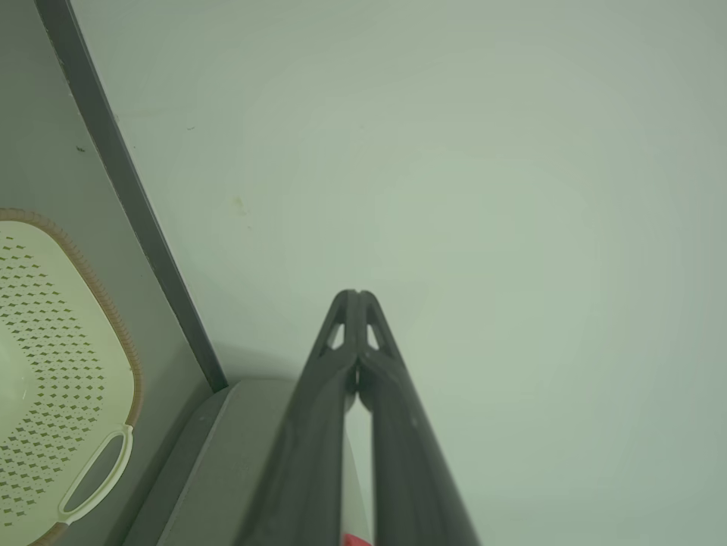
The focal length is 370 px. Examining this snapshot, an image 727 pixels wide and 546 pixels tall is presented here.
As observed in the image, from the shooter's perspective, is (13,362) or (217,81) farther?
(217,81)

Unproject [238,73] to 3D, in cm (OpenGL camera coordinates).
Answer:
(-17.0, 27.3, -50.6)

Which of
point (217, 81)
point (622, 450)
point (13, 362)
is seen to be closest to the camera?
point (13, 362)

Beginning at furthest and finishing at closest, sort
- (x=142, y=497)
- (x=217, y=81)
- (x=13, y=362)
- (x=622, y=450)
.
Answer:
(x=622, y=450)
(x=142, y=497)
(x=217, y=81)
(x=13, y=362)

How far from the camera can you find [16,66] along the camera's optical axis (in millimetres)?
461

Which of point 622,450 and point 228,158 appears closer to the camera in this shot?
point 228,158

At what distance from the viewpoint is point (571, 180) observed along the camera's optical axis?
0.544 m

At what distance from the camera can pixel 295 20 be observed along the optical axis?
1.558ft

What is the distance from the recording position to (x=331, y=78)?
0.506 metres

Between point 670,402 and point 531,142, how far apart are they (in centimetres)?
55.6

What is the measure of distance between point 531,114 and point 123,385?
0.637 meters

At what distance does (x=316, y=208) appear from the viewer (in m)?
0.592

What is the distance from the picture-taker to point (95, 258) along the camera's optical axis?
1.846 feet

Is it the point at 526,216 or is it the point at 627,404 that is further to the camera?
the point at 627,404

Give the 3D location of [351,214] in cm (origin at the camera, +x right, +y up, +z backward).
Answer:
(-1.8, 9.3, -59.5)

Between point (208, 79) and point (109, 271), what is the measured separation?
34.4 cm

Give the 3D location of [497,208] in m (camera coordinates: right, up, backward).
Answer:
(0.206, 0.099, -0.575)

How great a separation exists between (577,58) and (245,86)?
1.424 ft

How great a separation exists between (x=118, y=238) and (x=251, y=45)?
1.228 ft

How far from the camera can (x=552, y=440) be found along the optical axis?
74.8cm

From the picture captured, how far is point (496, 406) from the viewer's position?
0.732 meters

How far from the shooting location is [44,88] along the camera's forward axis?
500 millimetres

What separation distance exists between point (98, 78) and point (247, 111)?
8.74 inches
